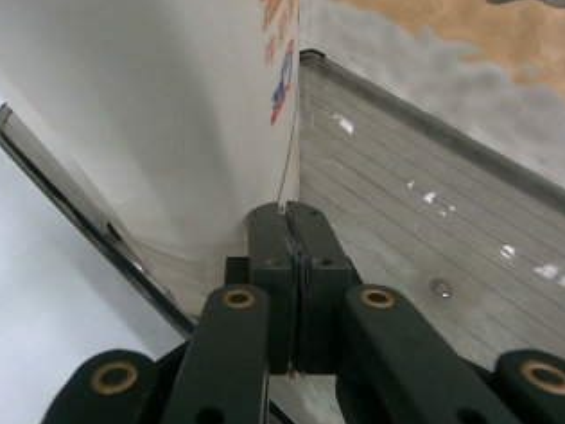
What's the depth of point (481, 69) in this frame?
16 centimetres
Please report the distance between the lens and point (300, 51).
22 centimetres
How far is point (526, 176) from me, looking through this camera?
18 centimetres
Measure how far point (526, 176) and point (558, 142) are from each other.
2 centimetres
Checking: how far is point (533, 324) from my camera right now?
15 centimetres
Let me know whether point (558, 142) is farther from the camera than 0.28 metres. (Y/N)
N
